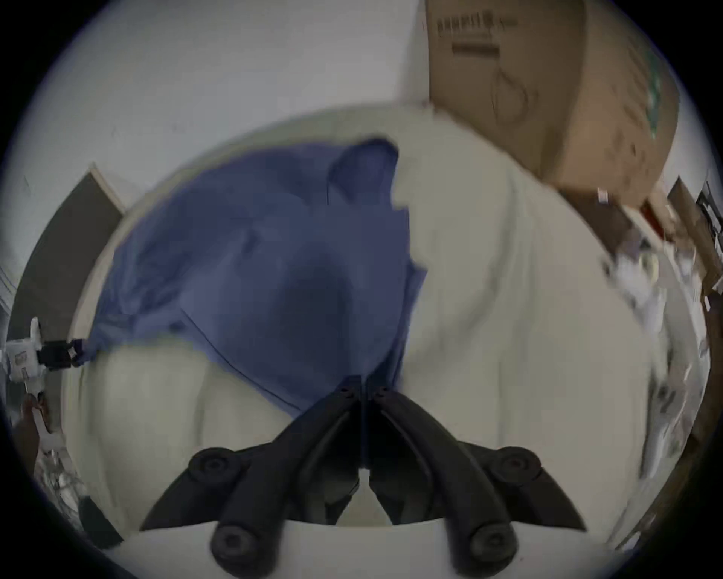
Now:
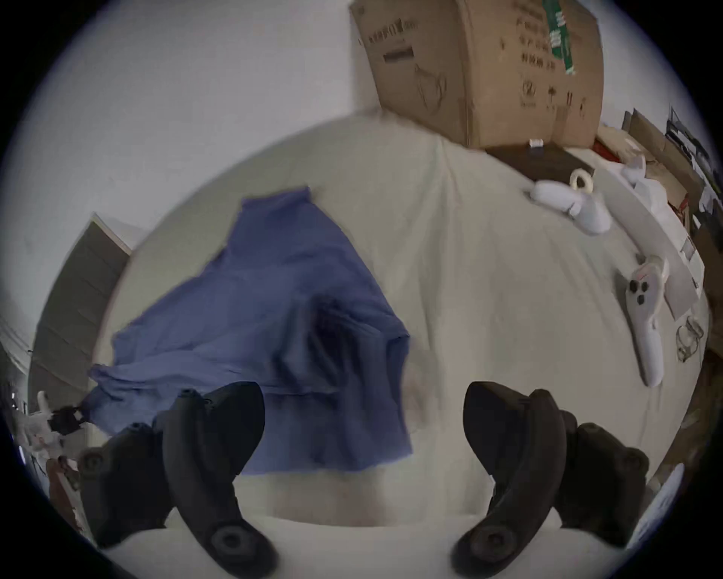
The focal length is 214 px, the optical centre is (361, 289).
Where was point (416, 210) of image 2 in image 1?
[502, 263]
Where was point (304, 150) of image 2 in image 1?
[339, 128]
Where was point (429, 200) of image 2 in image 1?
[516, 250]
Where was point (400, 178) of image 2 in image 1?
[475, 201]
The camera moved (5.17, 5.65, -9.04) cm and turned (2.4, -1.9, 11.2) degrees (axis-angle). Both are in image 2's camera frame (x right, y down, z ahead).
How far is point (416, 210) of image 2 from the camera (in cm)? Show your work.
Same point in image 1: (502, 263)
Lens distortion: too large to triangulate
Depth by eye ≈ 24.3 cm
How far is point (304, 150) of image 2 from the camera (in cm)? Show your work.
Same point in image 1: (339, 128)
Lens distortion: too large to triangulate
Depth by eye ≈ 48.3 cm
